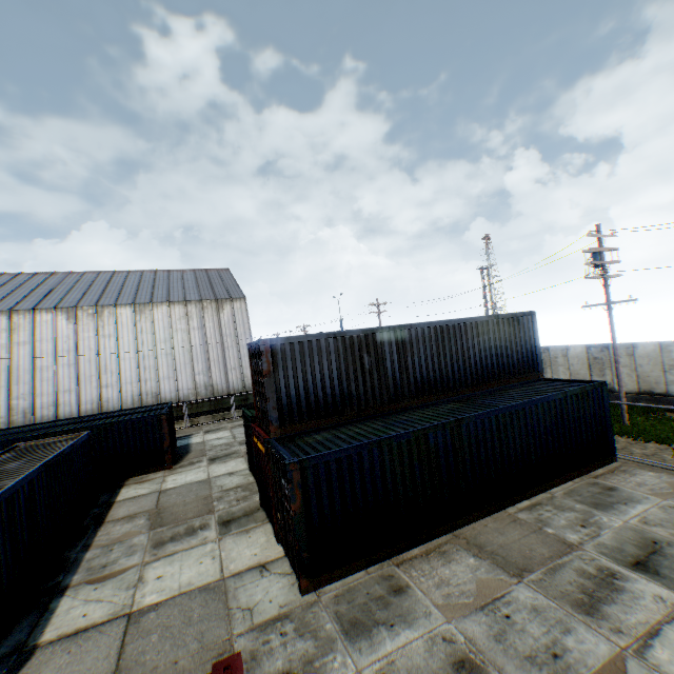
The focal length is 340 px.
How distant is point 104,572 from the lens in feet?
31.0

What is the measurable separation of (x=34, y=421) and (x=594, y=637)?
112 feet

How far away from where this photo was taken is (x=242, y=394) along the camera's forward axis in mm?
32125

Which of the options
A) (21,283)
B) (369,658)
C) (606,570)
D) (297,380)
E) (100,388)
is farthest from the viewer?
(21,283)

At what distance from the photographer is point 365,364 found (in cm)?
1157

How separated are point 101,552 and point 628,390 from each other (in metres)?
26.1

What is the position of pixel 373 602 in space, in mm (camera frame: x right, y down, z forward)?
(777, 5684, 7203)

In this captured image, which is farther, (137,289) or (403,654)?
(137,289)

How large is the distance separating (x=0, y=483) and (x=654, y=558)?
1637 centimetres

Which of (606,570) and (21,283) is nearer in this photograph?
(606,570)

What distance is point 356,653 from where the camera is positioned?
6086mm

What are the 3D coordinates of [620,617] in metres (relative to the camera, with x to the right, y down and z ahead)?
(5.19, 5.14, 6.17)

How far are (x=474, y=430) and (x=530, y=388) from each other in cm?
500

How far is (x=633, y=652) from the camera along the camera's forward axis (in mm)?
5520

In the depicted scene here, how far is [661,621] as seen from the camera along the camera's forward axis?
599 cm

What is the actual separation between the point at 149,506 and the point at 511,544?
42.9 feet

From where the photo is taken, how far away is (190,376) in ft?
101

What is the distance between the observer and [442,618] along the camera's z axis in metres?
6.60

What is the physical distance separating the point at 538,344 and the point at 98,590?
17.5 m

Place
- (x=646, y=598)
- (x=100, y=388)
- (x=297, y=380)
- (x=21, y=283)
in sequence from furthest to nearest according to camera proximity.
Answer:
(x=21, y=283) > (x=100, y=388) > (x=297, y=380) > (x=646, y=598)

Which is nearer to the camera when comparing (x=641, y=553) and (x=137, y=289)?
(x=641, y=553)

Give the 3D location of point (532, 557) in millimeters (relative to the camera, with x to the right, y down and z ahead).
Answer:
(4635, 5235, 7996)

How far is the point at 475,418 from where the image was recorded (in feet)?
32.9
